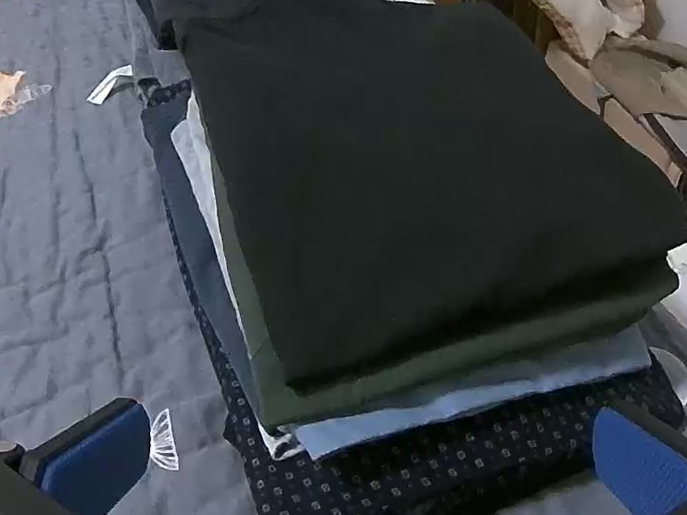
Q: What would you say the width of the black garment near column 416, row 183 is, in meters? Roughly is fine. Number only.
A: 0.23
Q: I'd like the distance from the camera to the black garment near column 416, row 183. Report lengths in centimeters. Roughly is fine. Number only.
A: 40
